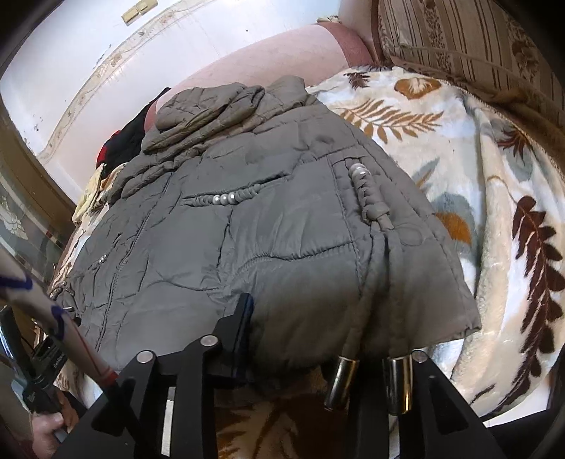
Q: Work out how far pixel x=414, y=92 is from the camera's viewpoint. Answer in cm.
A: 25.2
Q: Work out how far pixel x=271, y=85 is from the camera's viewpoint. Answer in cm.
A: 35.5
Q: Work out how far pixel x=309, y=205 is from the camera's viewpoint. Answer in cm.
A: 12.9
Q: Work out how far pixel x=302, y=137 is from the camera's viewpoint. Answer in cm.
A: 20.0
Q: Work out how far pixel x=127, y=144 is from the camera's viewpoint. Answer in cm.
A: 67.4
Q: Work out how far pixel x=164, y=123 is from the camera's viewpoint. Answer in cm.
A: 34.0
